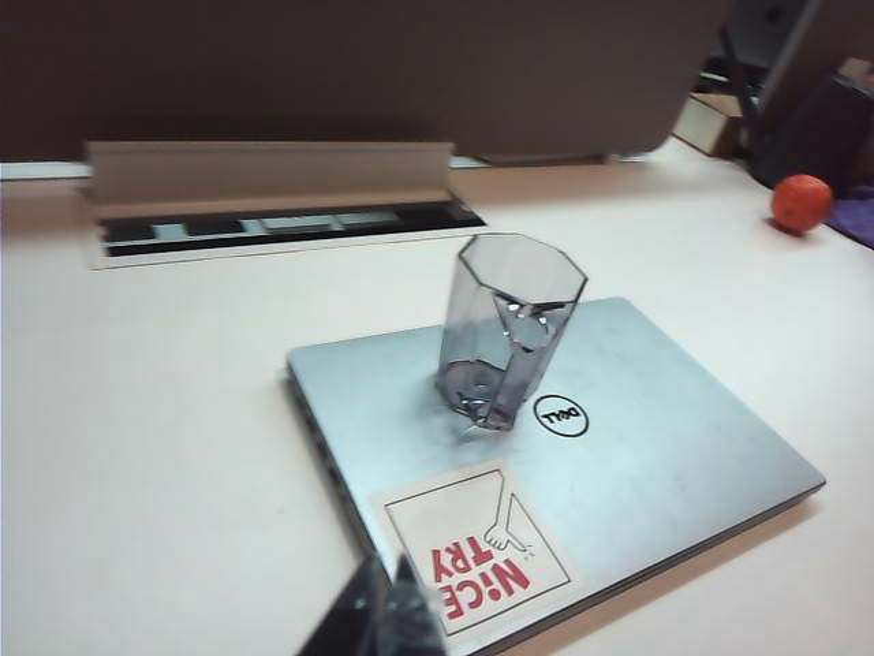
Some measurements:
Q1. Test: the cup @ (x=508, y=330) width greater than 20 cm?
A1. No.

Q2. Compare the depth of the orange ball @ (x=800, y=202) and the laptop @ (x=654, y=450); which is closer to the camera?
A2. It looks like the laptop is nearer.

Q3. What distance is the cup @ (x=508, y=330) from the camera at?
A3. It's 35.1 cm away.

